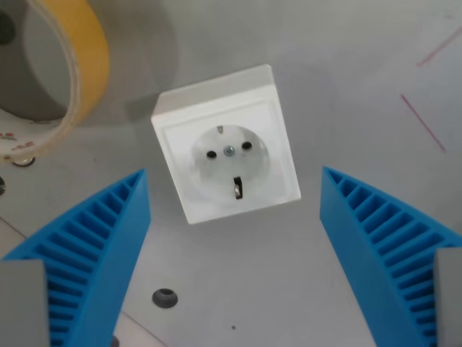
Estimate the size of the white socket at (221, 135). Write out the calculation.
Actual size ≈ 7.2 cm
Edges: (207, 81), (242, 212)
Size in the image = √((242 − 207)² + (212 − 81)²) = 136 px
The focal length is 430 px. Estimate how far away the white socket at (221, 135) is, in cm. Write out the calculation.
Depth = focal length × actual size ÷ size in the image = 430 × 7.2 ÷ 136 = 22.8 cm
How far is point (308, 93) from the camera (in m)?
0.247
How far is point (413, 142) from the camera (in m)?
0.260
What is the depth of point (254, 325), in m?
0.319
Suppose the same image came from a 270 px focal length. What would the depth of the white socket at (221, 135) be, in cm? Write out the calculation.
Depth = focal length × actual size ÷ size in the image = 270 × 7.2 ÷ 136 = 14.3 cm
